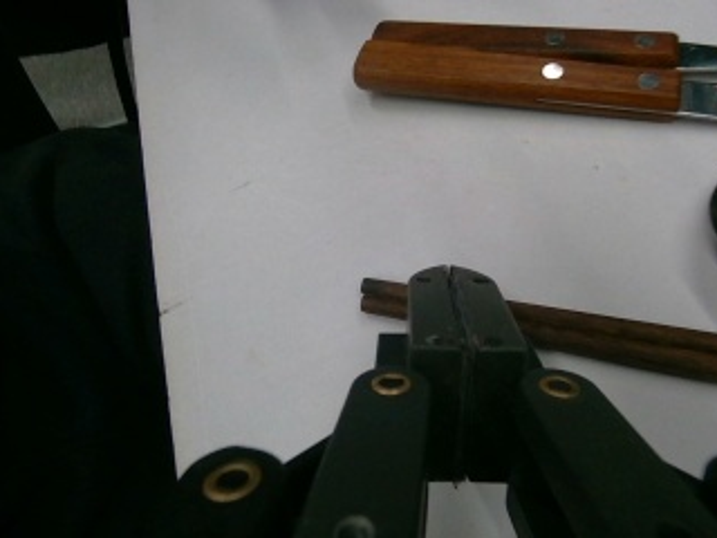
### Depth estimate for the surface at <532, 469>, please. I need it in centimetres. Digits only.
6.5

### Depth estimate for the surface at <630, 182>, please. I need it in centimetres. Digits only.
12.9

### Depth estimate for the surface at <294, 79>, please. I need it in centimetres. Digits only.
18.0

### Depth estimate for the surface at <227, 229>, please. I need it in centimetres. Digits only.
15.1

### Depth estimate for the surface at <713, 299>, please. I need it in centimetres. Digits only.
10.9

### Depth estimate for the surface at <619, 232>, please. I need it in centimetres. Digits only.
12.3

